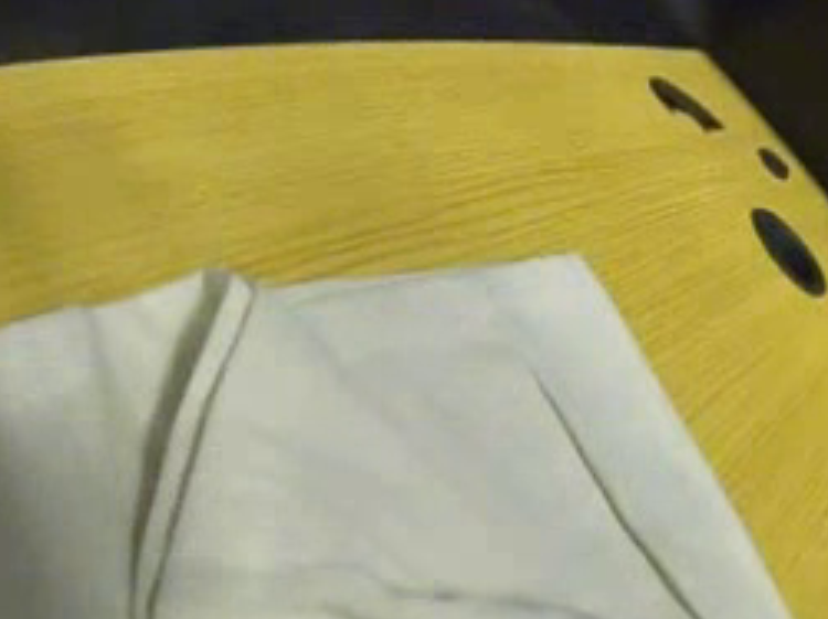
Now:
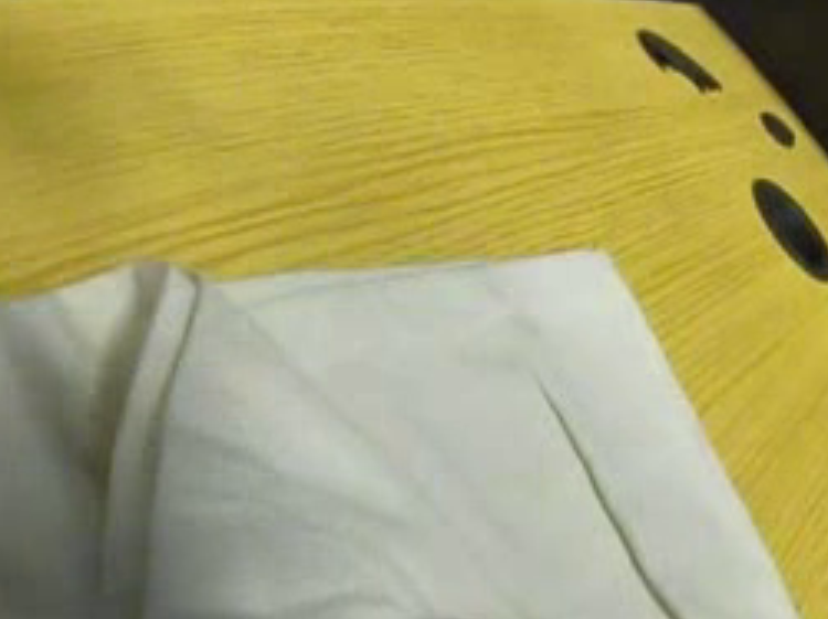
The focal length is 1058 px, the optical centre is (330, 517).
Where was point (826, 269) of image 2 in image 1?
[817, 286]
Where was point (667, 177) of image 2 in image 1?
[676, 207]
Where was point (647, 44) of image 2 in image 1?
[658, 90]
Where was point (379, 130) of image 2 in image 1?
[450, 171]
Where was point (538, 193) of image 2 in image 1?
[573, 222]
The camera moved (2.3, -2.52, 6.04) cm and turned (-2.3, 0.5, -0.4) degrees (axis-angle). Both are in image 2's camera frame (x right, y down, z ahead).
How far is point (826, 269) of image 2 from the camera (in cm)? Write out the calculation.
In image 1: (817, 286)
Lens distortion: too large to triangulate
Depth by eye ≈ 42.1 cm
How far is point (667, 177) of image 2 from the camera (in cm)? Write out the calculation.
In image 1: (676, 207)
Lens distortion: too large to triangulate
Depth by eye ≈ 35.2 cm
